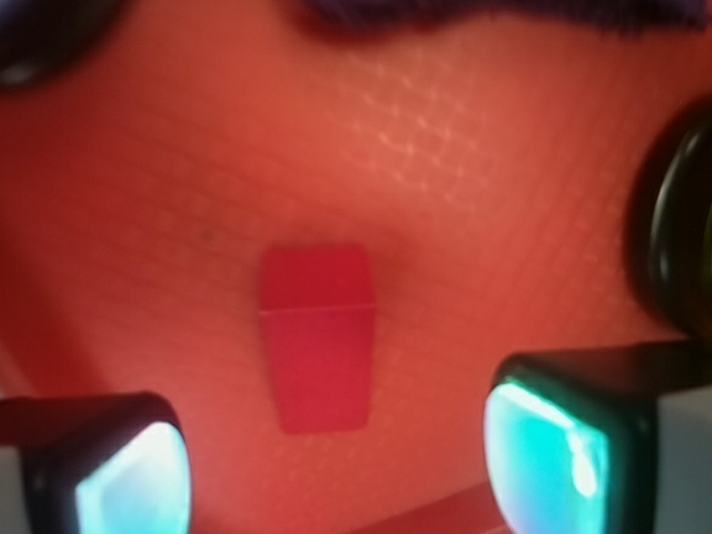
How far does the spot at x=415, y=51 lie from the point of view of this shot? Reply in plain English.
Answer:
I'd estimate 4.5 in.
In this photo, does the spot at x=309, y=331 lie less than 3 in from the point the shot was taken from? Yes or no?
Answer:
no
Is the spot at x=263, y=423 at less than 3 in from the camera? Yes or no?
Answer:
no
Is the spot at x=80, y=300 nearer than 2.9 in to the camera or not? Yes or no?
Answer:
no
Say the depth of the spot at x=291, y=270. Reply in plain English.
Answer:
Approximately 4.5 in.
